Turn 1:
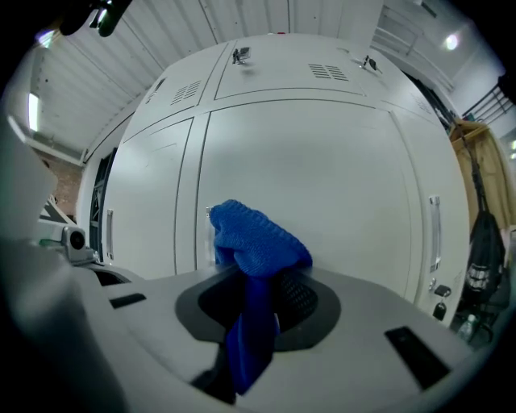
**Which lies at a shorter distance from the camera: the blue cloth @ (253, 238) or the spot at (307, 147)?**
blue cloth @ (253, 238)

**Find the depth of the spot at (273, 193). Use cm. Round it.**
12

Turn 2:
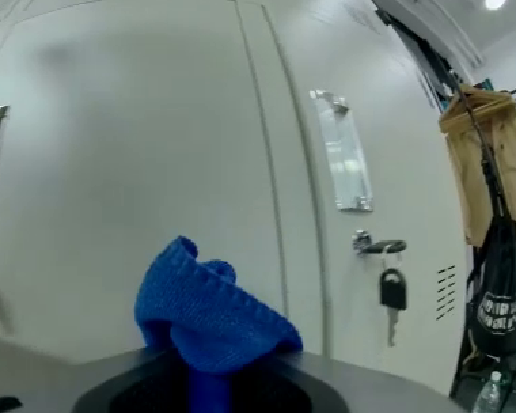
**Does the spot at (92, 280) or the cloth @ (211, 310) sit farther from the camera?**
spot at (92, 280)

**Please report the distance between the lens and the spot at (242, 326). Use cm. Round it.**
7

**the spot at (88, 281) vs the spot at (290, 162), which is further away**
spot at (290, 162)

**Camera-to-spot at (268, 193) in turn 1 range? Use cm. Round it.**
12

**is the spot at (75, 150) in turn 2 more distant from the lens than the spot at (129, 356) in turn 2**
Yes

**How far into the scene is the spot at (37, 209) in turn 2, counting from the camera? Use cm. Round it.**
8

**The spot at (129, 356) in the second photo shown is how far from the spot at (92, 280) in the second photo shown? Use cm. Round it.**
6

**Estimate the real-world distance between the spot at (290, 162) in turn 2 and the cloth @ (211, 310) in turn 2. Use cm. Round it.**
12

